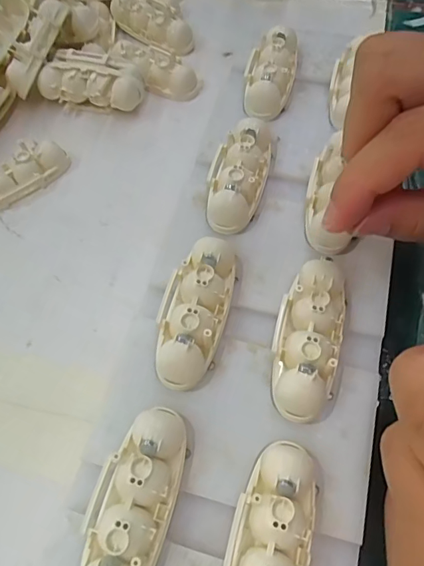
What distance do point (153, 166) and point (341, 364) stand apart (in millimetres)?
150

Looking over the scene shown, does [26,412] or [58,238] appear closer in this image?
[26,412]

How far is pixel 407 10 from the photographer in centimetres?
30.8

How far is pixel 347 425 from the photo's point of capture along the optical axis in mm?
163

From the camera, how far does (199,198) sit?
216 millimetres

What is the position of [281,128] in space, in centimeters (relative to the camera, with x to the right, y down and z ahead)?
(3.6, -8.0, 23.4)

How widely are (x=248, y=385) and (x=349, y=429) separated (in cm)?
3.9

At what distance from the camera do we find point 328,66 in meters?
0.26

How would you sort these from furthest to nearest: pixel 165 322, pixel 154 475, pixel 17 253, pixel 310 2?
pixel 310 2, pixel 17 253, pixel 165 322, pixel 154 475

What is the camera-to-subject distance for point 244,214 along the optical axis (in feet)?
0.67

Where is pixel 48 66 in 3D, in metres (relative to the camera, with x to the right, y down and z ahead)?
(-0.096, -0.127, 0.264)

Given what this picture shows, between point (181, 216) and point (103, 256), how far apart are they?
0.150ft

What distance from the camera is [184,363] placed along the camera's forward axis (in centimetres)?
16.7

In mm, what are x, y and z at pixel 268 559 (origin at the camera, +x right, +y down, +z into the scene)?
(17, 83, 136)

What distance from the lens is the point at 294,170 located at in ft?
0.73

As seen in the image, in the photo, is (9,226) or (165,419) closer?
(165,419)

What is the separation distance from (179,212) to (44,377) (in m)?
0.10

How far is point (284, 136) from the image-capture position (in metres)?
0.23

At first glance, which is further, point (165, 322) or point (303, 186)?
point (303, 186)

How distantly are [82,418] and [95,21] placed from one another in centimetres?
24.2

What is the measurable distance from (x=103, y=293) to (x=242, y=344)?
0.08 meters

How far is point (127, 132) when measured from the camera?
0.27 meters

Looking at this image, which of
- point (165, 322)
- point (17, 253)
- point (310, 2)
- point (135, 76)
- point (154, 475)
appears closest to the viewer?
point (154, 475)
